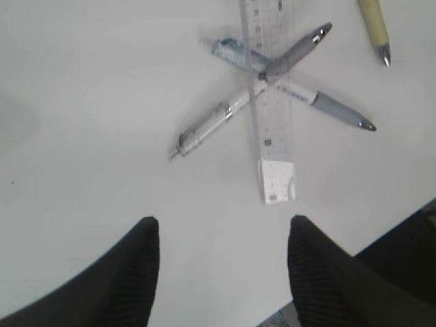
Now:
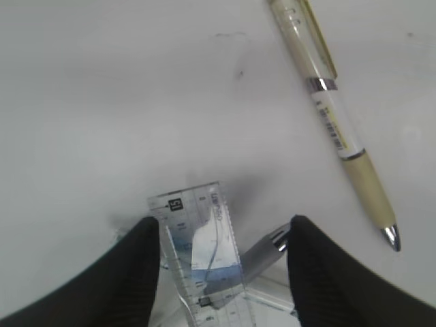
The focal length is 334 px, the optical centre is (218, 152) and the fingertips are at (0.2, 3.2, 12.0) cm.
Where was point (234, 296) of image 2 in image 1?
[280, 75]
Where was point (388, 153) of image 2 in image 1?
out of view
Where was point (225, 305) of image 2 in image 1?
[274, 83]
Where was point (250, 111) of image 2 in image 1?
out of view
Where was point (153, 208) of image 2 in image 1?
out of view
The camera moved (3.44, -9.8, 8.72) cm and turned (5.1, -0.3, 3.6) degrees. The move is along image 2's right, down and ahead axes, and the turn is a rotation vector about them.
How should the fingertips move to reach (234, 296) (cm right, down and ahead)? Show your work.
Match in image 1: (280, 75)
Lens distortion: small
Without the rotation = (280, 75) rotated by (-5.1, 0.3, -3.6) degrees = (277, 102)
Parallax in y = 102 - 296 = -194 px
Pixels from centre = 102 - 152 = -50 px
Depth = (focal length * move down - pixels from centre * move ahead) / parallax = (334 * (-9.8) - (-50) * 8.72) / (-194) = (-3273.2 - (-436)) / (-194) = -2837.2 / (-194) = 14.6 cm
Right of the camera = (x - centre x) * depth / focal length = (234 - 218) * 14.6 / 334 = 0.7 cm
Down from the camera = (y - centre y) * depth / focal length = (296 - 152) * 14.6 / 334 = 6.3 cm
Offset = (right, down, depth) - fingertips = (0.7, 6.3, 14.6) - (0.2, 3.2, 12.0) = (0.5, 3.1, 2.6) cm
Between the fingers? no
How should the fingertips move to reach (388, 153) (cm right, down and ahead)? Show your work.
Match in image 1: out of view, so can't triangulate
Estimated depth: about 16.2 cm
Right of the camera = (x - centre x) * depth / focal length = (388 - 218) * 16.2 / 334 = 8.2 cm
Down from the camera = (y - centre y) * depth / focal length = (153 - 152) * 16.2 / 334 = 0.0 cm
Offset = (right, down, depth) - fingertips = (8.2, 0.0, 16.2) - (0.2, 3.2, 12.0) = (8.0, -3.2, 4.2) cm
Between the fingers? no
